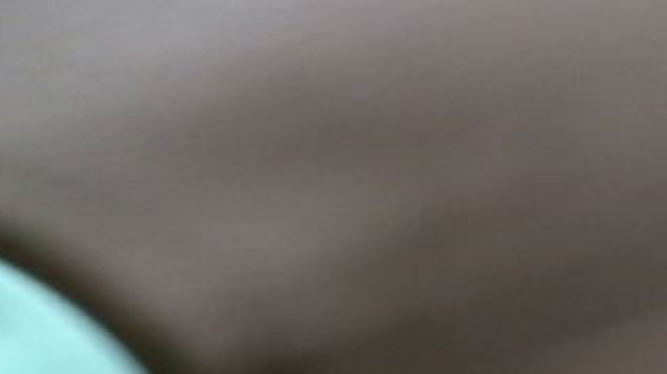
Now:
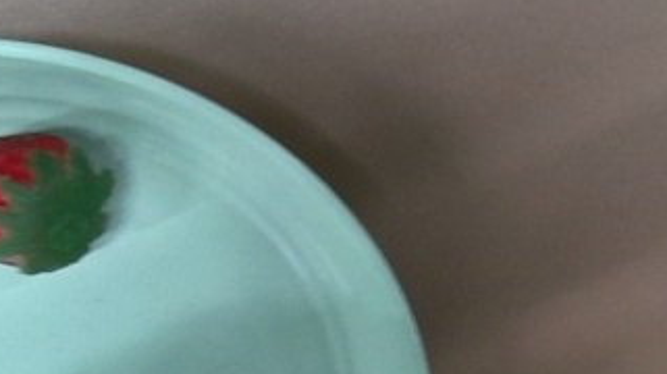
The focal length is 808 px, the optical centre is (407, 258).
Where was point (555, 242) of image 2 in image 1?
out of view
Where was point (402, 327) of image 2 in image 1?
out of view
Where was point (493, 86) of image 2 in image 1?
[297, 246]
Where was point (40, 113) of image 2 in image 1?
out of view
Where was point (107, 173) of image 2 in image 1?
out of view
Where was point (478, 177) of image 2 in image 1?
[284, 330]
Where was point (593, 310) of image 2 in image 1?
out of view
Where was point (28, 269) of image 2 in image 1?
out of view
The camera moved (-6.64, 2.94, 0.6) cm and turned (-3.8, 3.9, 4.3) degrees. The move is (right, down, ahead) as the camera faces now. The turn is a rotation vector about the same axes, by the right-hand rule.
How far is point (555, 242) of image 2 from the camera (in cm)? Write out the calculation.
In image 1: out of view, so can't triangulate
Depth by eye ≈ 22.3 cm
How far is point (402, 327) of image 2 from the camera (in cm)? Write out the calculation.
In image 1: out of view, so can't triangulate
Depth by eye ≈ 19.6 cm
